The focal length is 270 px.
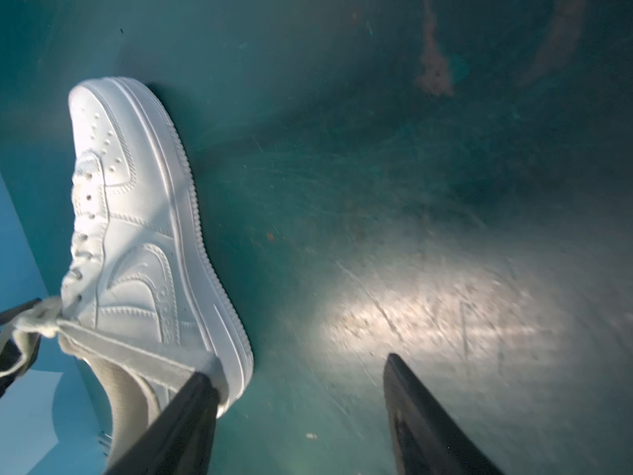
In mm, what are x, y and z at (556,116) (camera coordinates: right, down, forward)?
(96, -46, 112)

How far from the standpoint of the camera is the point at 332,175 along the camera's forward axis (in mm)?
163

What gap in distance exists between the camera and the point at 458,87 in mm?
123

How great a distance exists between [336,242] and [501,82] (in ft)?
0.36

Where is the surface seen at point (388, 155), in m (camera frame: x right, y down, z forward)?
(0.038, -0.042, 0.144)

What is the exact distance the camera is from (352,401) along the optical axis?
205mm

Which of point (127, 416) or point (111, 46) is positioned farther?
point (111, 46)

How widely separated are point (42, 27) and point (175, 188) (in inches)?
12.20

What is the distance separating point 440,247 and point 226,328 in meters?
0.17

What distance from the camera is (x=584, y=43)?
0.10m

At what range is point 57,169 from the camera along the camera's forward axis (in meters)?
0.36

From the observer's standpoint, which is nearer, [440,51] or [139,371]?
[440,51]

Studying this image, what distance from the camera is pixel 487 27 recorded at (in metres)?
0.11

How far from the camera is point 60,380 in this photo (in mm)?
591

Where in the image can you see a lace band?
(144, 353)

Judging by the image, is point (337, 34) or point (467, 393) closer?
point (337, 34)

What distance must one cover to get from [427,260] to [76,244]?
0.744 ft

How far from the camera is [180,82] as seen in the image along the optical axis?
0.656 feet
